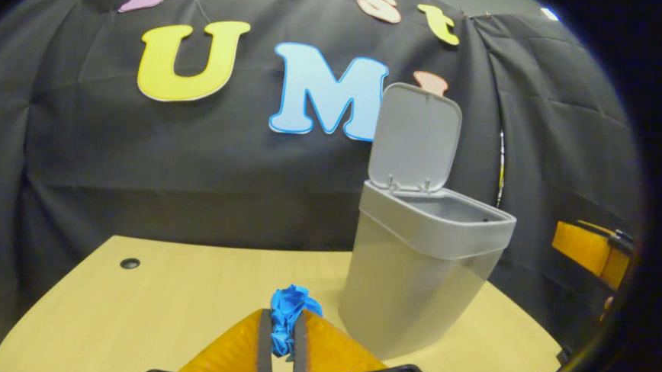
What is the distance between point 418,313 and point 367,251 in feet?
0.481

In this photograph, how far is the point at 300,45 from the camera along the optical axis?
24.69 inches

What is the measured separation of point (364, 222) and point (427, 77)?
74.3cm

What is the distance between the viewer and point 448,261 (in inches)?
10.78

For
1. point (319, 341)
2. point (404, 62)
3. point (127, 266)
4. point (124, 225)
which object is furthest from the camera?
point (404, 62)

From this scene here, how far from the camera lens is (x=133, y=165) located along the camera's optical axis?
53.5cm

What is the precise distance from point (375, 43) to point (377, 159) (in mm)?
586

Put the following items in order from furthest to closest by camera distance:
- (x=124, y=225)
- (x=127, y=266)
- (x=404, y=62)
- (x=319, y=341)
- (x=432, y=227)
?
(x=404, y=62)
(x=124, y=225)
(x=127, y=266)
(x=432, y=227)
(x=319, y=341)

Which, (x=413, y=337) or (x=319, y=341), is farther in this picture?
(x=413, y=337)

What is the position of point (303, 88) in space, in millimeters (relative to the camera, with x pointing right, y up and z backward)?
(-64, 322, -658)

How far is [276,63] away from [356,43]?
29.7cm

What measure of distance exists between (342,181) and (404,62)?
56.5 centimetres

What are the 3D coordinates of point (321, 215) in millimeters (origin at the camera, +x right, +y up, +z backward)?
(-29, -104, -761)

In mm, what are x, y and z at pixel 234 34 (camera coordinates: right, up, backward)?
(-247, 528, -559)

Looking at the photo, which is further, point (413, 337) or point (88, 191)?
point (88, 191)

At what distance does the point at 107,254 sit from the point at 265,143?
59.6 cm

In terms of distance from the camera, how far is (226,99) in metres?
0.599

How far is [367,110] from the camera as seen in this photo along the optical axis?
0.736 meters

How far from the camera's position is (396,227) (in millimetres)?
325

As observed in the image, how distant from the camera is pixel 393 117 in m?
0.434

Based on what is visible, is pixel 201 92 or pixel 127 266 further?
pixel 201 92

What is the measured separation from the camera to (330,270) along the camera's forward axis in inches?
24.66

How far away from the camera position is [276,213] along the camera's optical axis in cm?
71.2
